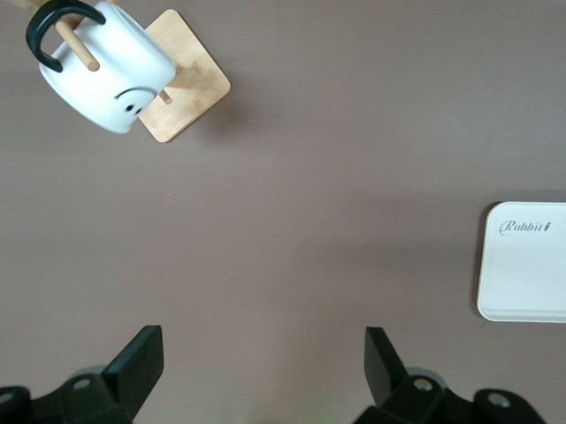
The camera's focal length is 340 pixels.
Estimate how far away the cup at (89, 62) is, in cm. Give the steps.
Actual span: about 9.3 cm
Edge pixels: (60, 95), (131, 18)
Apparent span = sqrt((131 - 60)^2 + (95 - 18)^2) = 105 px
Depth = focal length * actual span / apparent span = 340 * 9.3 / 105 = 30.1 cm
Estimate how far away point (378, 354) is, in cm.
12.7
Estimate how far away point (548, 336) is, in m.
0.635
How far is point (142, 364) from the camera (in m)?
0.129
